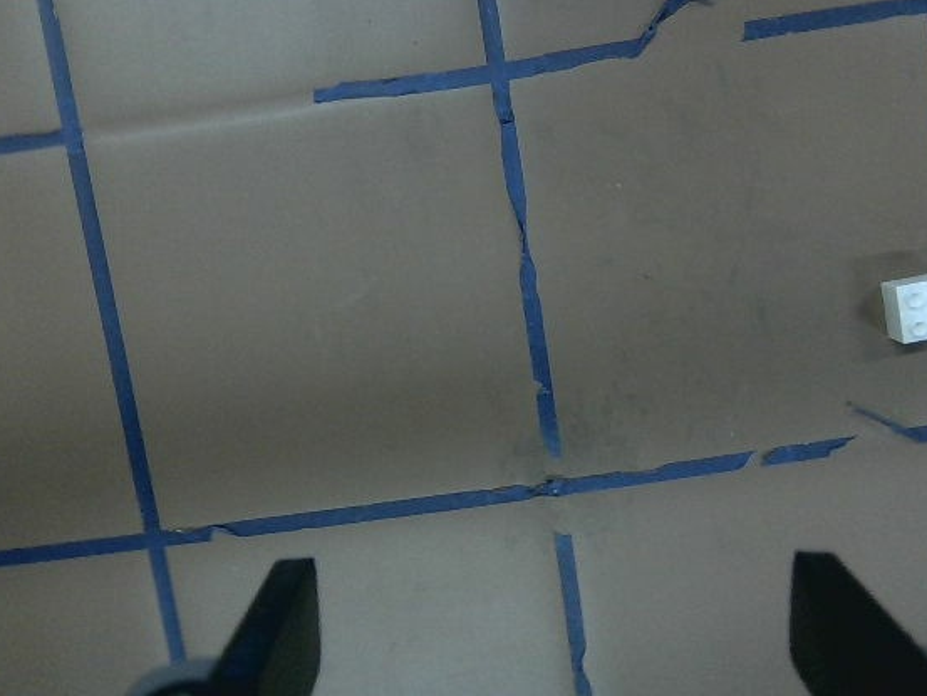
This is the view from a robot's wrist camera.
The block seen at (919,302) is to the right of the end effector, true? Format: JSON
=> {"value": true}
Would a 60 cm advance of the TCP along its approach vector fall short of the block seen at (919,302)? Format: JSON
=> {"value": false}
